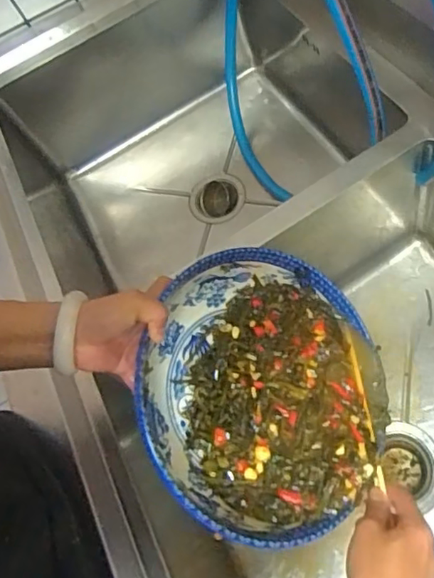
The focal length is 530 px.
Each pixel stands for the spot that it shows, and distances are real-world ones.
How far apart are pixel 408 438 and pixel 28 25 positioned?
923 millimetres

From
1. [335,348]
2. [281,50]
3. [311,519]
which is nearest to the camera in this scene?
[311,519]

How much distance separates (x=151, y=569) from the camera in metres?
0.57

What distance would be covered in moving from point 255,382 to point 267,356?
29 mm

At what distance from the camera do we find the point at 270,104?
107.4 cm

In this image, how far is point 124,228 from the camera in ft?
3.49

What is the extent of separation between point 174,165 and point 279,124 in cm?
23.9

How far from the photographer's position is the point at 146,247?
104.6 cm

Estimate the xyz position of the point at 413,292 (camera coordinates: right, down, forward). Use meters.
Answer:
(0.312, -0.003, 0.864)

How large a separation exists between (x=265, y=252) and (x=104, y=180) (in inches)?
24.85

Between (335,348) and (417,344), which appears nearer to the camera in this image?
(335,348)

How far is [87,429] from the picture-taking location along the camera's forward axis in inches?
24.32

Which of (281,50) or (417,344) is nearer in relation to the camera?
(417,344)

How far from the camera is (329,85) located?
3.271 ft

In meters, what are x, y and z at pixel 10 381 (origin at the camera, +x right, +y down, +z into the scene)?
(-0.223, 0.089, 0.633)

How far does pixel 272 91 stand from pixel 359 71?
0.47m

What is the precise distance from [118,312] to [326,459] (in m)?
0.23

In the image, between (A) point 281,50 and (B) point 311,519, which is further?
(A) point 281,50

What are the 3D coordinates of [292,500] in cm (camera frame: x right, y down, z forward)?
(6.9, 17.6, 53.4)

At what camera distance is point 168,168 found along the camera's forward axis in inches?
42.73

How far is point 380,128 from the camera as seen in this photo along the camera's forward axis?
687mm

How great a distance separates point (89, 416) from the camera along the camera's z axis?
2.046 feet

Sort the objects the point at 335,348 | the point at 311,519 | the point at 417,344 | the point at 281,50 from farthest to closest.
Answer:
1. the point at 281,50
2. the point at 417,344
3. the point at 335,348
4. the point at 311,519
